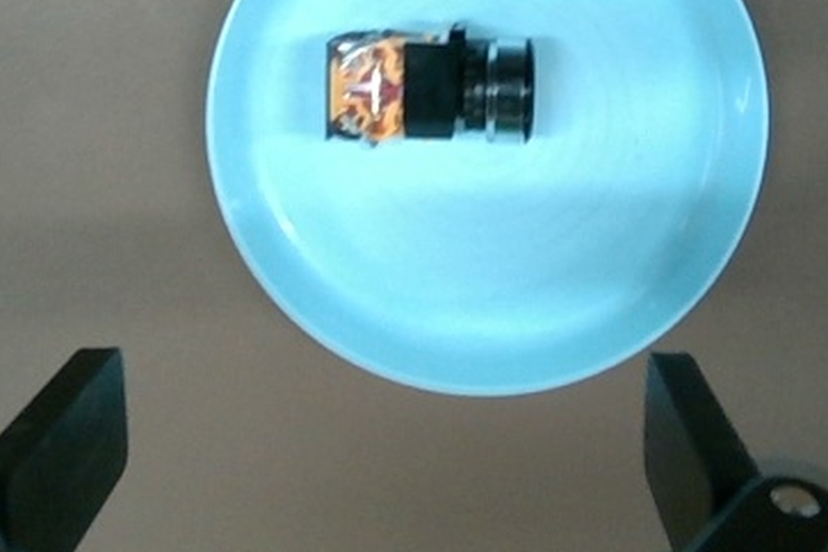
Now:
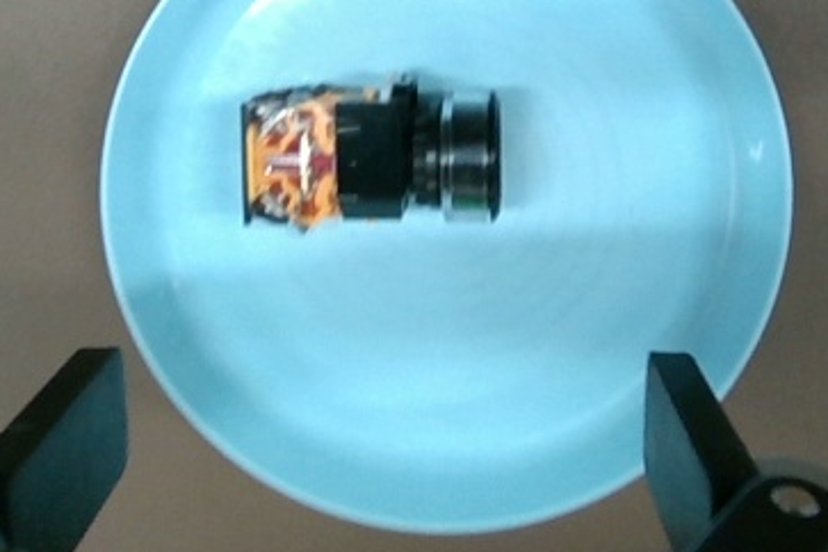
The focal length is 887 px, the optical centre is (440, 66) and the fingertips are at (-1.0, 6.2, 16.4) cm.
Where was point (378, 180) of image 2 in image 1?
[435, 106]
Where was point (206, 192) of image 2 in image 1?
[289, 115]
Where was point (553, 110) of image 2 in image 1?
[575, 57]
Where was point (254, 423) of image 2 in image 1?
[320, 298]
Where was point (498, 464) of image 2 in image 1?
[513, 346]
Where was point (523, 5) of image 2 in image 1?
out of view
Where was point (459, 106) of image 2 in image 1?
[502, 49]
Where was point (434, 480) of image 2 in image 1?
[462, 354]
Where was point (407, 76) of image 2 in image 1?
[458, 24]
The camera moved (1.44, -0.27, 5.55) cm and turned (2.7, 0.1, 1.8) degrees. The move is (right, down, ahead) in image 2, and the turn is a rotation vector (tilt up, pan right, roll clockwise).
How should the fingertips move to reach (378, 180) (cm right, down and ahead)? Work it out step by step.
Match in image 1: (435, 106)
Lens distortion: small
Corrected for the turn = (435, 106) rotated by (-2.7, -0.1, -1.8) degrees = (435, 148)
Parallax in x = 435 - 378 = 57 px
Pixels from centre = 435 - 440 = -5 px
Depth = (focal length · move right - pixels from centre · move ahead) / parallax = (887 · 1.44 - (-5) · 5.55) / 57 = (1277.28 - (-27.75)) / 57 = 1305.03 / 57 = 22.9 cm
Right of the camera = (x - centre x) · depth / focal length = (378 - 440) · 22.9 / 887 = -1.6 cm
Down from the camera = (y - centre y) · depth / focal length = (180 - 66) · 22.9 / 887 = 2.9 cm
From the fingertips = (right, down, depth) - fingertips = (-1.6, 2.9, 22.9) - (-1.0, 6.2, 16.4) = (-0.6, -3.3, 6.5) cm
Between the fingers? no
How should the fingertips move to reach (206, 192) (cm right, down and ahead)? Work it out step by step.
Match in image 1: (289, 115)
Lens distortion: small
Corrected for the turn = (289, 115) rotated by (-2.7, -0.1, -1.8) degrees = (289, 162)
Parallax in x = 289 - 206 = 83 px
Pixels from centre = 289 - 440 = -151 px
Depth = (focal length · move right - pixels from centre · move ahead) / parallax = (887 · 1.44 - (-151) · 5.55) / 83 = (1277.28 - (-838.05)) / 83 = 2115.33 / 83 = 25.5 cm
Right of the camera = (x - centre x) · depth / focal length = (206 - 440) · 25.5 / 887 = -6.7 cm
Down from the camera = (y - centre y) · depth / focal length = (192 - 66) · 25.5 / 887 = 3.6 cm
From the fingertips = (right, down, depth) - fingertips = (-6.7, 3.6, 25.5) - (-1.0, 6.2, 16.4) = (-5.7, -2.6, 9.1) cm
Between the fingers? no
